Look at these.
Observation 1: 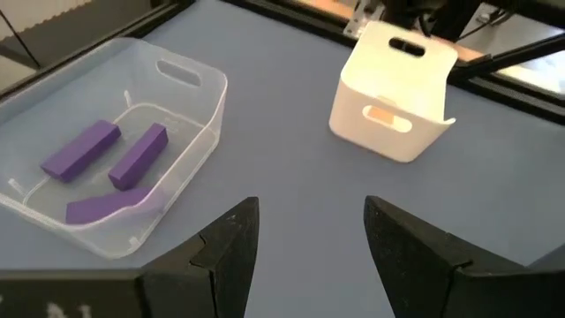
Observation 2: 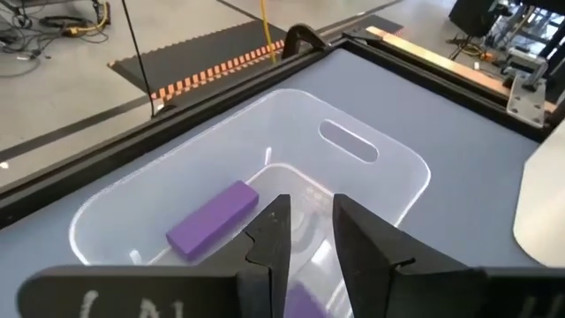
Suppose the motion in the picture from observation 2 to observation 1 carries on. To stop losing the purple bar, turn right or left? left
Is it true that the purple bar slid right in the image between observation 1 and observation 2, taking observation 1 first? yes
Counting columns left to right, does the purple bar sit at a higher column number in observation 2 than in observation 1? yes
